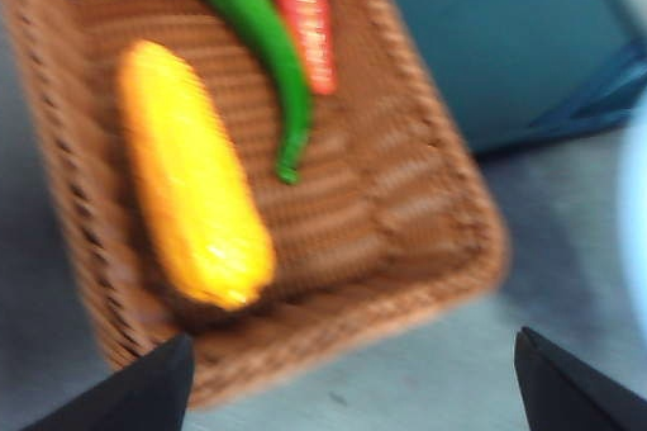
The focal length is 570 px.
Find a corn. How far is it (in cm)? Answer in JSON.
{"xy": [210, 238], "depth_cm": 25.4}
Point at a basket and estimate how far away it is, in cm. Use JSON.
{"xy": [388, 233], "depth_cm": 33.6}
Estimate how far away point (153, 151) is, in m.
0.27
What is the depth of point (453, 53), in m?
0.43
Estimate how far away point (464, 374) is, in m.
0.33
